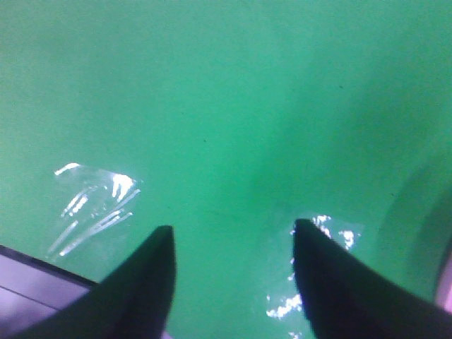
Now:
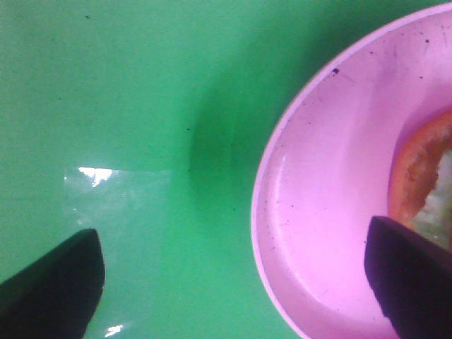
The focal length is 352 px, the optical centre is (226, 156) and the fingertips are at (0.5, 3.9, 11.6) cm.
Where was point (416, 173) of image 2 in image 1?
out of view
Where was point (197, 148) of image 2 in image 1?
[393, 212]
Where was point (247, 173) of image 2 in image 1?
[430, 246]
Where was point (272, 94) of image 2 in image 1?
out of view
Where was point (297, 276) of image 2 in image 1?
out of view
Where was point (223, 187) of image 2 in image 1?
[405, 252]
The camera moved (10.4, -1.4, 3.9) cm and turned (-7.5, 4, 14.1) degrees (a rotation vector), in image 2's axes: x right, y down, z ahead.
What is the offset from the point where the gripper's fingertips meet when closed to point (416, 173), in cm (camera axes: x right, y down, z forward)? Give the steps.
Same point in image 1: out of view, so can't triangulate
Depth by eye ≈ 18.7 cm
Right of the camera = (x − centre x) × depth ÷ focal length = (416 − 226) × 18.7 ÷ 352 = 10.1 cm
Down from the camera = (y − centre y) × depth ÷ focal length = (173 − 156) × 18.7 ÷ 352 = 0.9 cm
Offset = (right, down, depth) − fingertips = (10.1, 0.9, 18.7) − (0.5, 3.9, 11.6) = (9.6, -3.0, 7.1) cm
Between the fingers? no
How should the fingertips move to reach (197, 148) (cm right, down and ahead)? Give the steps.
Same point in image 1: (393, 212)
Lens distortion: small
Corrected for the turn = (393, 212) rotated by (7.5, -4, -14.1) degrees = (366, 127)
Shift in x = 366 − 197 = 169 px
Pixels from centre = 366 − 226 = 140 px
Depth = (focal length × move right − pixels from centre × move ahead) ÷ shift = (352 × 10.4 − 140 × 3.9) ÷ 169 = (3660.8 − 546) ÷ 169 = 3114.8 ÷ 169 = 18.4 cm
Right of the camera = (x − centre x) × depth ÷ focal length = (197 − 226) × 18.4 ÷ 352 = -1.5 cm
Down from the camera = (y − centre y) × depth ÷ focal length = (148 − 156) × 18.4 ÷ 352 = -0.4 cm
Offset = (right, down, depth) − fingertips = (-1.5, -0.4, 18.4) − (0.5, 3.9, 11.6) = (-2.0, -4.3, 6.8) cm
Between the fingers? no
